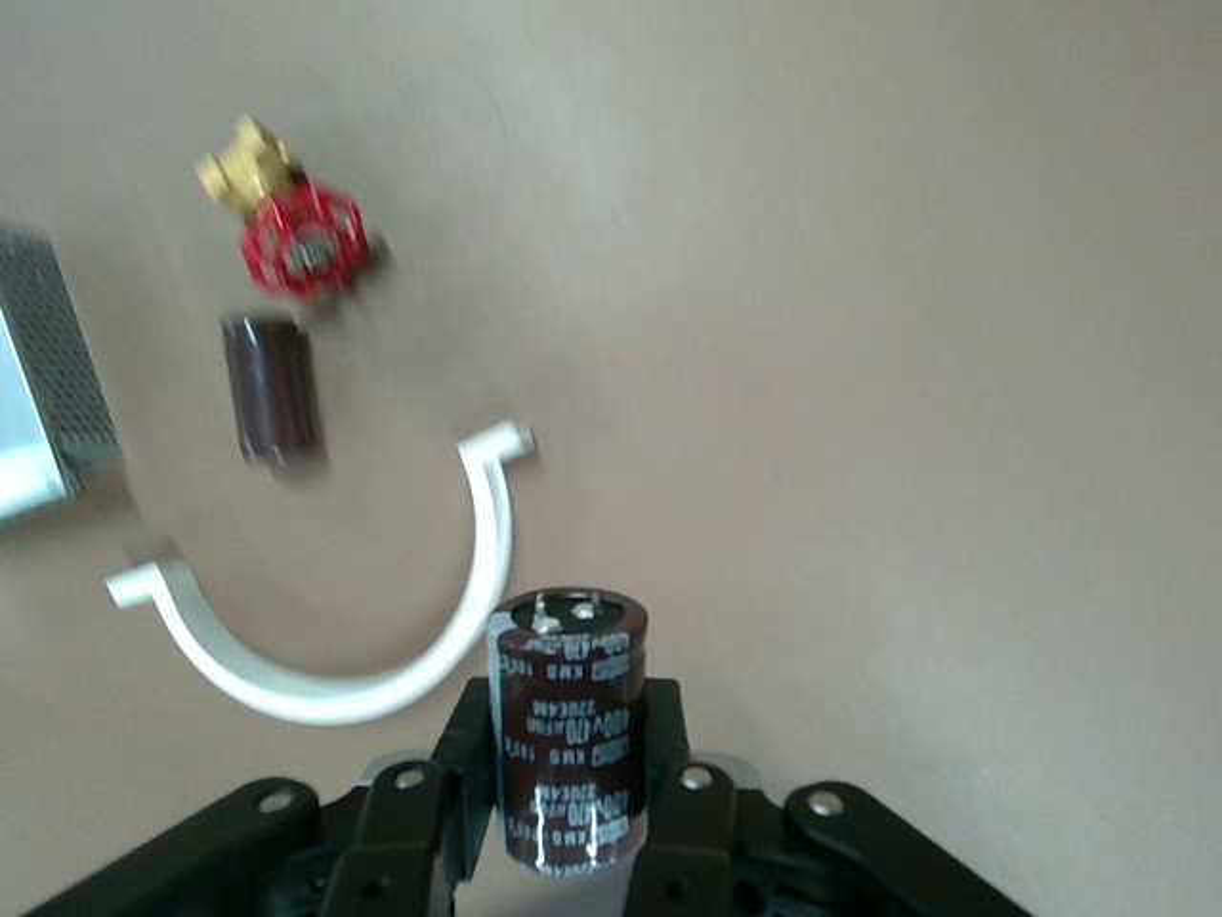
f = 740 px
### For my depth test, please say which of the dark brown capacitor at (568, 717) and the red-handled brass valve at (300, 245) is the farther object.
red-handled brass valve

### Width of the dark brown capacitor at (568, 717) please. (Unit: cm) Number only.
2.8

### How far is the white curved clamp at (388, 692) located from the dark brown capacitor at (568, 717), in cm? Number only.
21.3

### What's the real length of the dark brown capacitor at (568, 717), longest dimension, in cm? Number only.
5.3

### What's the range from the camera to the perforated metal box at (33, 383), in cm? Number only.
31.1

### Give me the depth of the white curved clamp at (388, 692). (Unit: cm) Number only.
31.7

